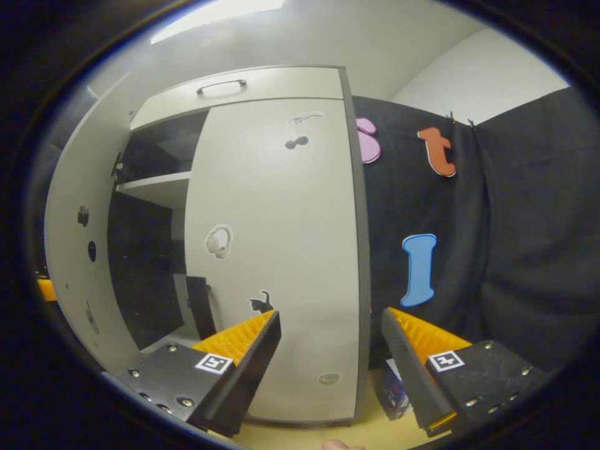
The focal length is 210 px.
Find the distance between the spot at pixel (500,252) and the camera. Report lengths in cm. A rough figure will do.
Approximately 50cm
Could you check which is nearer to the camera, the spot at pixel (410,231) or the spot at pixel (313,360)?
The spot at pixel (313,360)
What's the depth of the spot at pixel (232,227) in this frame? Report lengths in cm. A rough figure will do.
Approximately 27cm
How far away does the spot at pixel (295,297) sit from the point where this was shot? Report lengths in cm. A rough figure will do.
Approximately 26cm
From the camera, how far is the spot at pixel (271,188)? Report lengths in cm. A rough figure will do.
Approximately 28cm
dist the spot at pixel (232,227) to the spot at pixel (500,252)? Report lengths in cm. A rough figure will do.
Approximately 95cm
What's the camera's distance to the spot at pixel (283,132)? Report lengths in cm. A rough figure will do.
Approximately 29cm
